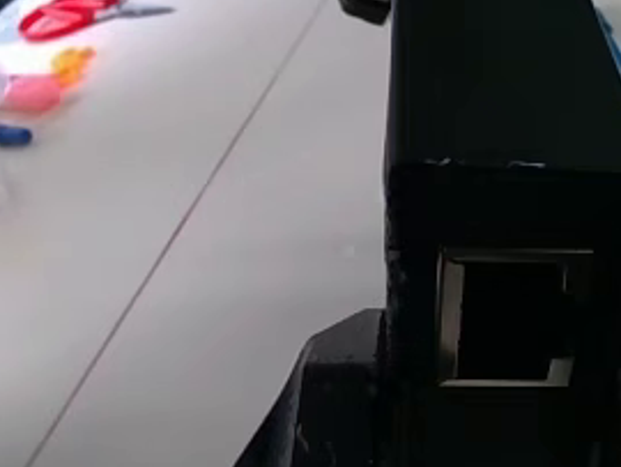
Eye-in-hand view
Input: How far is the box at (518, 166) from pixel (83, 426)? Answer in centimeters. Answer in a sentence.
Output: Between the box at (518, 166) and pixel (83, 426), the distance is 30 centimeters.
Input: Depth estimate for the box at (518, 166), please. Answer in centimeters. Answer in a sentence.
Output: The box at (518, 166) appears at a camera distance of 7 centimeters.
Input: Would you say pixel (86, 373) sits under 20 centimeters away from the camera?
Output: no
